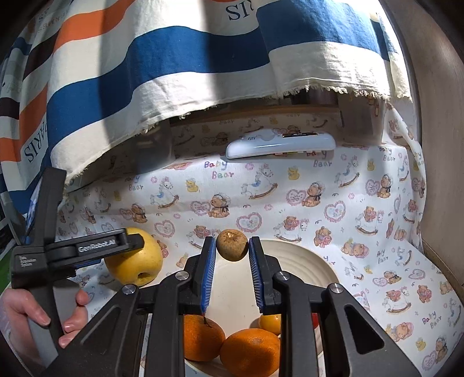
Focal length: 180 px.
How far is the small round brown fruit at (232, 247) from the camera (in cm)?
12.5
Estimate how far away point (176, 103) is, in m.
0.153
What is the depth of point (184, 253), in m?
0.270
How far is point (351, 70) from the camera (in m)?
0.112
